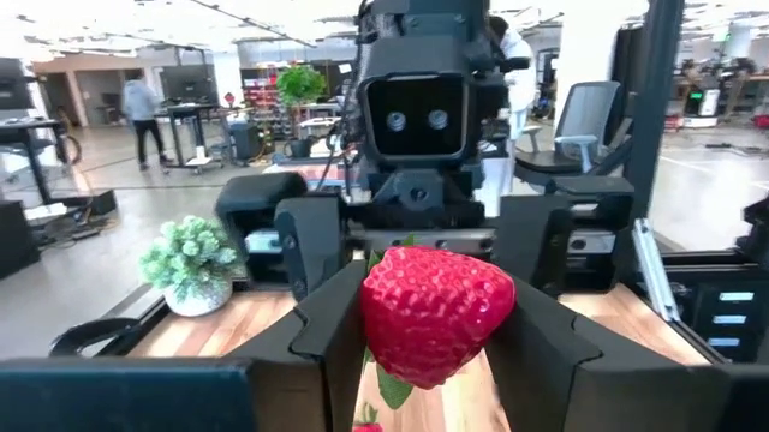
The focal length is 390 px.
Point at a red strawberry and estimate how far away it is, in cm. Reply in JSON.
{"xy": [436, 294], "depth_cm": 8.1}
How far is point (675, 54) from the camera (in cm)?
50.3
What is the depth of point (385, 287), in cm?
8.6
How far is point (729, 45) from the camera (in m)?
4.818
